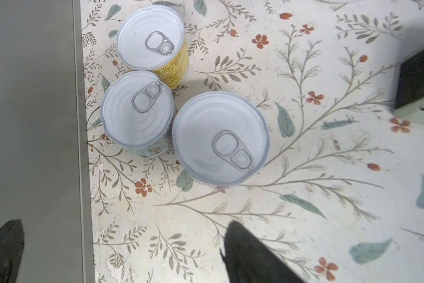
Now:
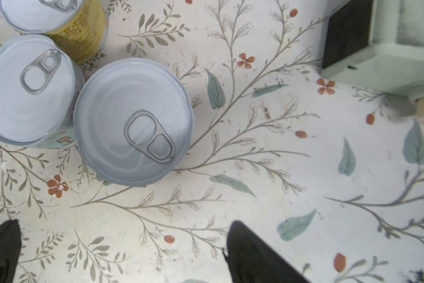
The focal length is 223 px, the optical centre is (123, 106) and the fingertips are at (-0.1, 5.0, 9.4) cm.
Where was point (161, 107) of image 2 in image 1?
[241, 129]
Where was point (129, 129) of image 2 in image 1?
[215, 143]
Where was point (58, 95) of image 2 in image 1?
[159, 115]
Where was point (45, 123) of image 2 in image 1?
[149, 134]
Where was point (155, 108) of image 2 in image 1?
[237, 129]
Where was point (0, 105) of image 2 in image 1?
[116, 118]
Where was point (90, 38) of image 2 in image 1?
[177, 74]
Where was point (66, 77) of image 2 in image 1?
[165, 102]
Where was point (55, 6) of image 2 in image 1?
[158, 51]
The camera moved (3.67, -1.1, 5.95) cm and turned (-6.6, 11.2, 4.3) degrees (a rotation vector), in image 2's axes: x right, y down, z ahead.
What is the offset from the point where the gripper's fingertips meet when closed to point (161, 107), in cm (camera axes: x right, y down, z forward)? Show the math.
Same point in image 1: (241, 129)
Lens distortion: small
Without the rotation = (241, 129) rotated by (6.6, -11.2, -4.3) degrees = (190, 96)
Shift in x = 190 - 161 = 29 px
Pixels from centre = 190 - 123 = 67 px
Depth = (focal length × move right - pixels from centre × move ahead) / shift = (223 × 3.67 - 67 × 5.95) / 29 = (818.41 - 398.65) / 29 = 419.76 / 29 = 14.5 cm
Right of the camera = (x - centre x) × depth / focal length = (161 - 123) × 14.5 / 223 = 2.5 cm
Down from the camera = (y - centre y) × depth / focal length = (107 - 106) × 14.5 / 223 = 0.1 cm
From the fingertips = (right, down, depth) - fingertips = (2.5, 0.1, 14.5) - (-0.1, 5.0, 9.4) = (2.6, -4.9, 5.1) cm
Would closing now pinch that exact spot? no
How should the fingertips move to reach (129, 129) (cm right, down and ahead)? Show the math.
Same point in image 1: (215, 143)
Lens distortion: small
Without the rotation = (215, 143) rotated by (6.6, -11.2, -4.3) degrees = (168, 111)
Shift in x = 168 - 129 = 39 px
Pixels from centre = 168 - 123 = 45 px
Depth = (focal length × move right - pixels from centre × move ahead) / shift = (223 × 3.67 - 45 × 5.95) / 39 = (818.41 - 267.75) / 39 = 550.66 / 39 = 14.1 cm
Right of the camera = (x - centre x) × depth / focal length = (129 - 123) × 14.1 / 223 = 0.4 cm
Down from the camera = (y - centre y) × depth / focal length = (129 - 106) × 14.1 / 223 = 1.5 cm
From the fingertips = (right, down, depth) - fingertips = (0.4, 1.5, 14.1) - (-0.1, 5.0, 9.4) = (0.5, -3.5, 4.7) cm
Would closing now pinch that exact spot? no
